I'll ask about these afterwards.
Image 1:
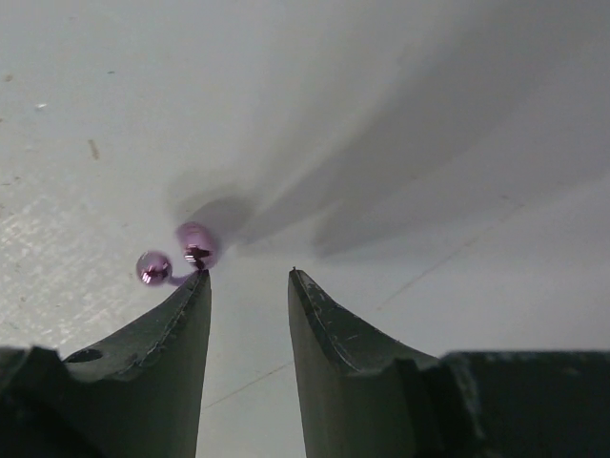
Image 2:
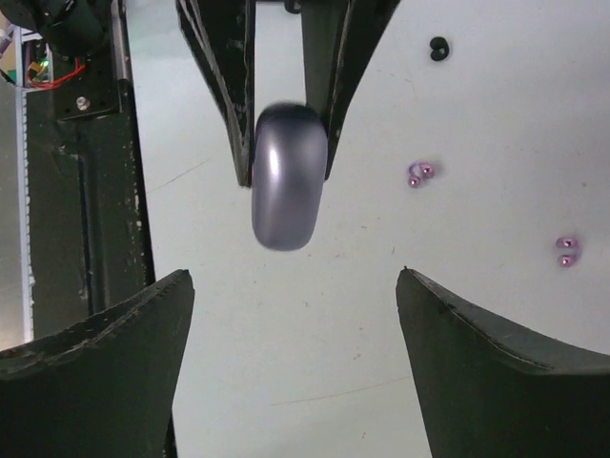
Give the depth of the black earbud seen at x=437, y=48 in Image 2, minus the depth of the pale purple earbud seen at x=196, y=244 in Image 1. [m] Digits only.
0.300

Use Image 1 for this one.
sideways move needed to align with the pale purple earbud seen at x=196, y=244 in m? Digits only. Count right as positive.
-0.021

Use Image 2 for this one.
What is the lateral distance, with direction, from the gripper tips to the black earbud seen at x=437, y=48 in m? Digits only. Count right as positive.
+0.160

